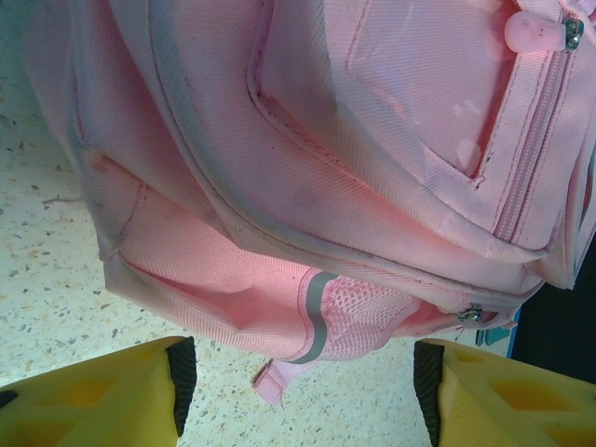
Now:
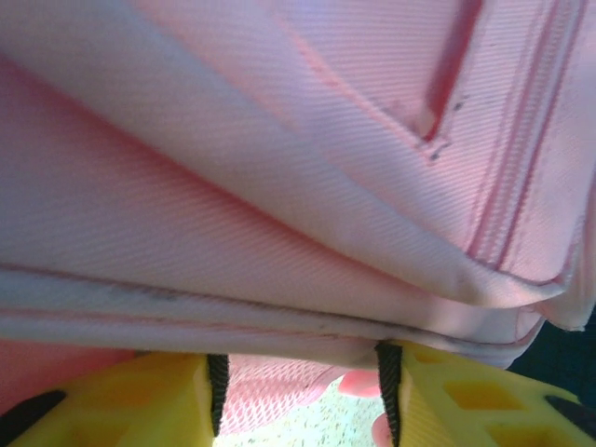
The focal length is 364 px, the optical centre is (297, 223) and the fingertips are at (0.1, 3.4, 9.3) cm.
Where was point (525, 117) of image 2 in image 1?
[525, 159]
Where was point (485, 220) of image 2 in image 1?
[502, 216]
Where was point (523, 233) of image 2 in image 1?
[524, 222]
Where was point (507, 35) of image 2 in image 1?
[515, 117]
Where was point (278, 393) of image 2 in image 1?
[368, 333]
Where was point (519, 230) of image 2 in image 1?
[521, 221]
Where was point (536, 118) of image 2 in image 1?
[531, 159]
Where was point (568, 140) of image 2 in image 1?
[550, 169]
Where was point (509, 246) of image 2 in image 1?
[516, 229]
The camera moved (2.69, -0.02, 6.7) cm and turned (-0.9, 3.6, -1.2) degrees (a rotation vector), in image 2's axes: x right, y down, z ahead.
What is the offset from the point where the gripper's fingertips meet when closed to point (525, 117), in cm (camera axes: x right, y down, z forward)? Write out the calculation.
Match in image 1: (525, 159)
Lens distortion: small
Corrected for the turn = (525, 159) rotated by (0.9, -3.6, 1.2) degrees = (496, 160)
Disparity in y = 160 − 117 = 43 px
Pixels from centre = 160 − 223 = -63 px
Depth = (focal length × move down − pixels from centre × move ahead) ÷ disparity = (364 × (-0.02) − (-63) × 6.7) ÷ 43 = (-7.28 − (-422.1)) ÷ 43 = 414.82 ÷ 43 = 9.6 cm
Right of the camera = (x − centre x) × depth ÷ focal length = (525 − 297) × 9.6 ÷ 364 = 6.0 cm
Down from the camera = (y − centre y) × depth ÷ focal length = (117 − 223) × 9.6 ÷ 364 = -2.8 cm
From the fingertips = (right, down, depth) − fingertips = (6.0, -2.8, 9.6) − (0.1, 3.4, 9.3) = (5.9, -6.2, 0.3) cm
Between the fingers? no
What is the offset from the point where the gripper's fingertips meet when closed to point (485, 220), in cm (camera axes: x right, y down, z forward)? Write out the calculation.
Match in image 1: (502, 216)
Lens distortion: too large to triangulate
Depth by eye ≈ 8.9 cm
Right of the camera = (x − centre x) × depth ÷ focal length = (485 − 297) × 8.9 ÷ 364 = 4.6 cm
Down from the camera = (y − centre y) × depth ÷ focal length = (220 − 223) × 8.9 ÷ 364 = -0.1 cm
From the fingertips = (right, down, depth) − fingertips = (4.6, -0.1, 8.9) − (0.1, 3.4, 9.3) = (4.5, -3.5, -0.4) cm
Between the fingers? no
